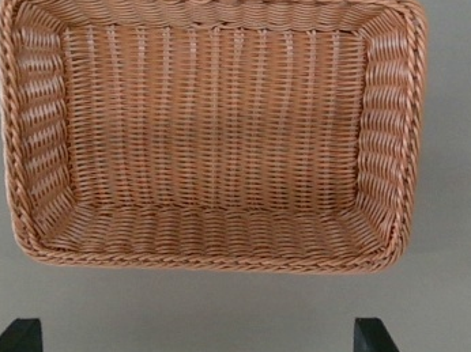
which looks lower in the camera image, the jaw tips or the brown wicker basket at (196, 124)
the jaw tips
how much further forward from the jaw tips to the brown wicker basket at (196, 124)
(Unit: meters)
0.332
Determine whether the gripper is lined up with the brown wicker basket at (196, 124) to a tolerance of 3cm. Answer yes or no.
no
